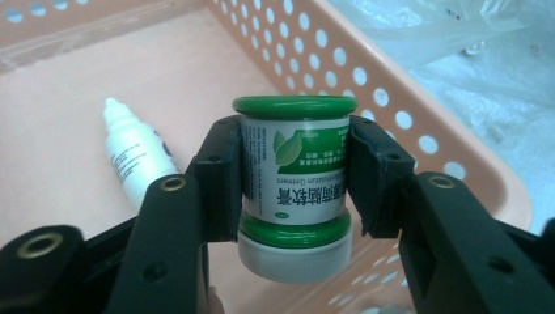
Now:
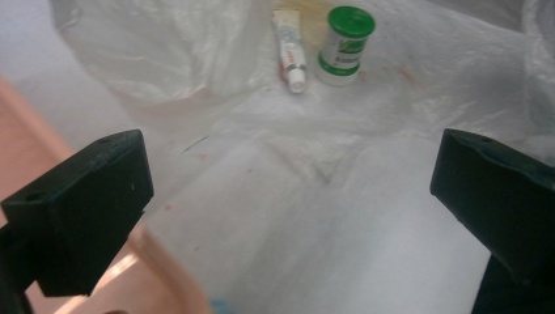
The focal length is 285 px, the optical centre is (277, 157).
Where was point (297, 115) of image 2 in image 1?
[468, 76]
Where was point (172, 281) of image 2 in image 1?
hidden
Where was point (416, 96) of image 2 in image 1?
out of view
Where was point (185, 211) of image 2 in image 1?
hidden
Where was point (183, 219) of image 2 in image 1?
hidden
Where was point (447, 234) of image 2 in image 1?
out of view
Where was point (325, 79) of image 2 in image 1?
[497, 46]
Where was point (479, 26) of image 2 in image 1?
out of view
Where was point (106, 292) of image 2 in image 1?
hidden
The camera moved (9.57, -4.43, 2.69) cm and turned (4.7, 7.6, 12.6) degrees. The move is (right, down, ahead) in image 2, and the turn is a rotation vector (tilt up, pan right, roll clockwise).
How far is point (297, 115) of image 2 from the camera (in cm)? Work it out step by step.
Match in image 1: (468, 76)
Lens distortion: small
Corrected for the turn = (468, 76) rotated by (-4.7, -7.6, -12.6) degrees = (397, 73)
Shift in x = 397 − 297 = 100 px
Pixels from centre = 397 − 277 = 120 px
Depth = (focal length × move right − pixels from centre × move ahead) / shift = (285 × 9.57 − 120 × 2.69) / 100 = (2727.45 − 322.8) / 100 = 2404.65 / 100 = 24.0 cm
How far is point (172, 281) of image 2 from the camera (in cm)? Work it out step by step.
Match in image 1: hidden, so can't triangulate
Depth ≈ 16.2 cm
